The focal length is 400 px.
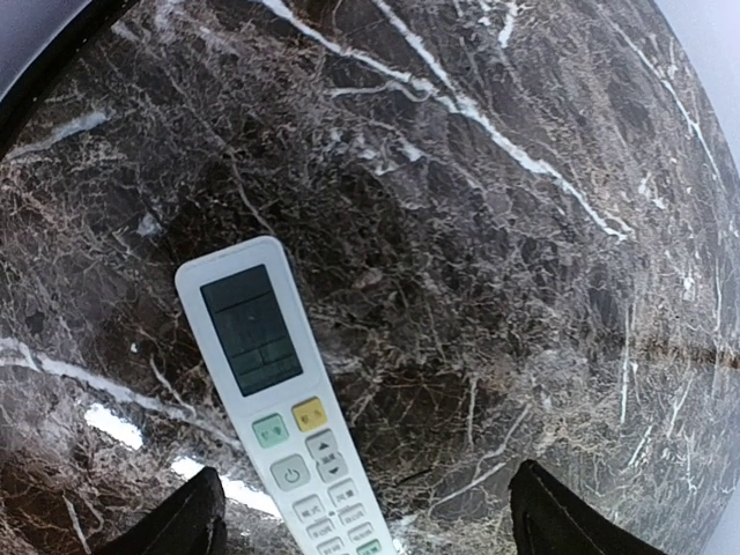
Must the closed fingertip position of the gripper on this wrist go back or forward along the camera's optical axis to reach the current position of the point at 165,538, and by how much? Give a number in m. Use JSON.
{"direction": "back", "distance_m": 0.034}

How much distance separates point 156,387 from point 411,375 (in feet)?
0.33

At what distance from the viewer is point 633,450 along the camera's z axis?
0.799 ft

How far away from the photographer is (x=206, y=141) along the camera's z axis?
12.7 cm

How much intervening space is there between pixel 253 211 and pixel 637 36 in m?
0.34

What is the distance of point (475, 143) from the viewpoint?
0.553 ft

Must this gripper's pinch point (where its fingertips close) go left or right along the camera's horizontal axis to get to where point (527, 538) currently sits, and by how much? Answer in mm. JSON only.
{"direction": "right", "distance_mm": 38}

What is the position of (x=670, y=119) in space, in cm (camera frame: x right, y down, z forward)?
(26.5, -13.6, 24.9)

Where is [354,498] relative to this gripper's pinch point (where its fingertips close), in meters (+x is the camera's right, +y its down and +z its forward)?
(-0.005, 0.028, 0.040)

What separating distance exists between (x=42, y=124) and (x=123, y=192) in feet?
0.14

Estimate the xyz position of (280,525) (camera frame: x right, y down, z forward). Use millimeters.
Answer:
(-34, 104, 143)

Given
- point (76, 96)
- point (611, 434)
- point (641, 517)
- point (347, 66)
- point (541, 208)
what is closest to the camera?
point (76, 96)

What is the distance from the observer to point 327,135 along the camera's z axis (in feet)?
0.47

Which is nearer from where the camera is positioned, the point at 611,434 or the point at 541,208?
the point at 541,208

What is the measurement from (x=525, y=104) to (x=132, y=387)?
0.716 ft

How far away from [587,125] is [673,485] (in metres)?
0.39

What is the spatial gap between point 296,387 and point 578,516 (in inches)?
3.56

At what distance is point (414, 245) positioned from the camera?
0.16 meters

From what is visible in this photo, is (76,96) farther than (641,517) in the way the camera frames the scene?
No

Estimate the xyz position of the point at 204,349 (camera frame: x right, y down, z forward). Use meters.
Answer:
(-0.047, 0.021, 0.113)

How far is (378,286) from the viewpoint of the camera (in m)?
0.15

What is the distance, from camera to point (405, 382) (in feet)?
0.53

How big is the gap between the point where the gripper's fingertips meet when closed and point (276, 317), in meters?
0.06

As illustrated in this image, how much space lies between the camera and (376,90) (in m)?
0.15

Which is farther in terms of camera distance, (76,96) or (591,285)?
(591,285)

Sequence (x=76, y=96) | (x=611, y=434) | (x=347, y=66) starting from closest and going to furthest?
(x=76, y=96) → (x=347, y=66) → (x=611, y=434)

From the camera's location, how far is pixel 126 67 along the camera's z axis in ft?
0.37
